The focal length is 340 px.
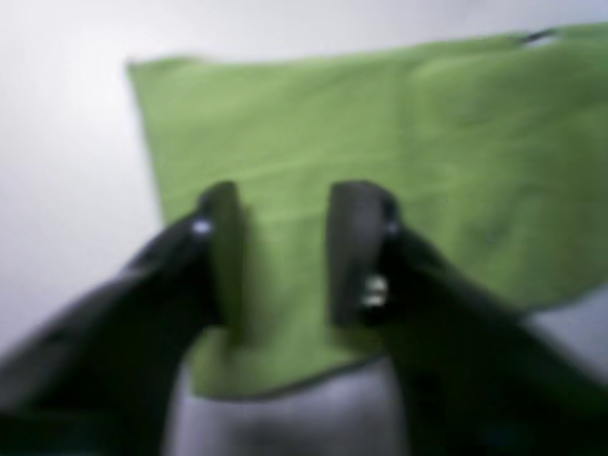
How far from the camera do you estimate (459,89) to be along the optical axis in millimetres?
156

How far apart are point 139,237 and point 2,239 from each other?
0.053 meters

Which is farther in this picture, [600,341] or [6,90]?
[600,341]

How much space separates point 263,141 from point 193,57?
50 mm

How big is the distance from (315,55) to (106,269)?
0.133 metres

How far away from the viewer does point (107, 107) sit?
0.143 metres

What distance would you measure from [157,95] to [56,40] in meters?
0.046

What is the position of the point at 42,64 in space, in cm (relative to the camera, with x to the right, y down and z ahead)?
(-11.0, -6.8, 13.9)

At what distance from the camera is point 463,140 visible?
15.6 cm

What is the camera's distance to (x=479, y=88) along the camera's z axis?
0.158 meters

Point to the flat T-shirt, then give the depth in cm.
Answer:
(449,158), 15.5 cm

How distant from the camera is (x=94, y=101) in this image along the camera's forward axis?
0.467 ft

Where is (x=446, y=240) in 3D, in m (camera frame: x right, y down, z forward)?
(0.061, 0.005, 0.151)

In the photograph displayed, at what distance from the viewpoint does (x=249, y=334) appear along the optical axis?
15.2 centimetres

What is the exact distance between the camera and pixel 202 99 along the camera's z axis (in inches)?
5.94

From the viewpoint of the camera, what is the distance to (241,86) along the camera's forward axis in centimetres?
15.3
